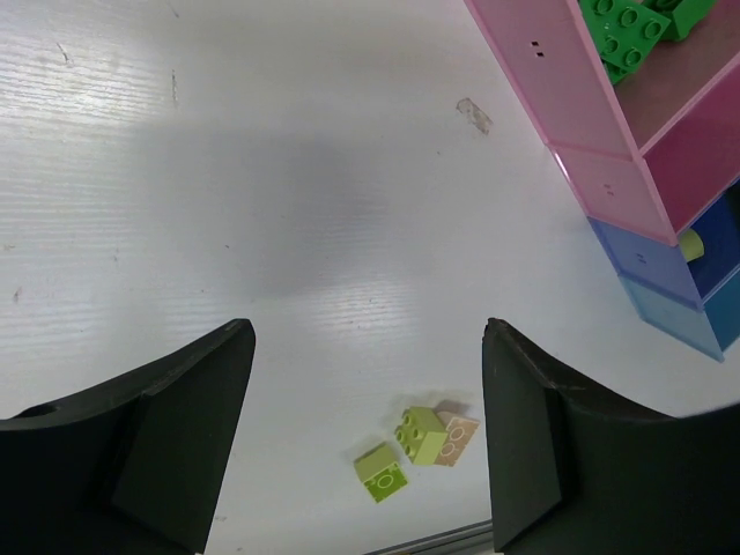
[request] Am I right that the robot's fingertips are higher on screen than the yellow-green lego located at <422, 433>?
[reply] Yes.
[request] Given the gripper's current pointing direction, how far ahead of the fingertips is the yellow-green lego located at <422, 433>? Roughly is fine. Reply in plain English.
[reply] 46 millimeters along the approach axis.
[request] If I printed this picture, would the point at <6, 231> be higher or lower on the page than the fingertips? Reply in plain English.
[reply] In the picture, the point at <6, 231> appears higher than the fingertips.
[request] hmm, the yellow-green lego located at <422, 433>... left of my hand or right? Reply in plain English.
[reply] Easy: right.
